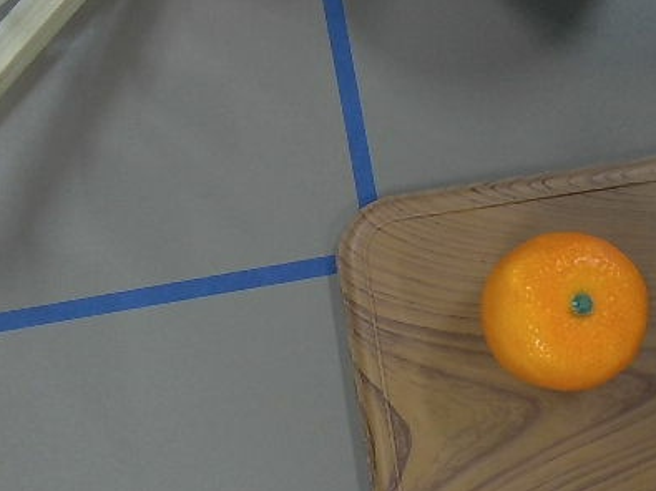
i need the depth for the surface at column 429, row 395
about 37.9cm

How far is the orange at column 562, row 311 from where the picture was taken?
about 33.0cm

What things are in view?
An orange fruit, a wood-grain tray, blue tape, a grey surface

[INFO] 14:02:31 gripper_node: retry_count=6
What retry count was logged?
The logged retry count is 6.

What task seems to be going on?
A robot or hand-held gripper seems to be picking up or placing a fruit on a wooden-looking tray.

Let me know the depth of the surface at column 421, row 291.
about 38.8cm

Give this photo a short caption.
Orange fruit on a wood-grain tray

